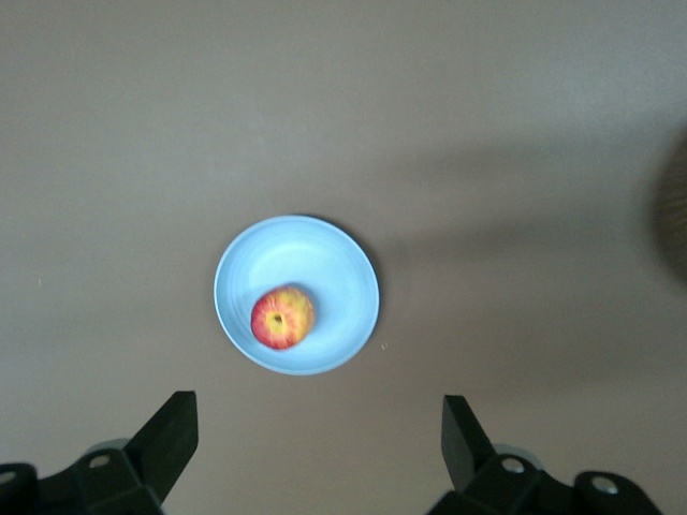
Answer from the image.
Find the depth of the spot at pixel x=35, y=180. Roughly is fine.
approx. 51 cm
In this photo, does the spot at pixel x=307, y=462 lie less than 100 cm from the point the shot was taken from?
yes
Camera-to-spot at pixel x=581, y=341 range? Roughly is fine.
approx. 52 cm
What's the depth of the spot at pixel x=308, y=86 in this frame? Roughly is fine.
approx. 46 cm
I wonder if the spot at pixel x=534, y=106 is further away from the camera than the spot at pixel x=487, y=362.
no
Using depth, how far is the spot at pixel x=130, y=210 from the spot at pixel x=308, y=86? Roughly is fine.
approx. 26 cm
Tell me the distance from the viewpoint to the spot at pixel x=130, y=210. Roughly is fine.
approx. 51 cm
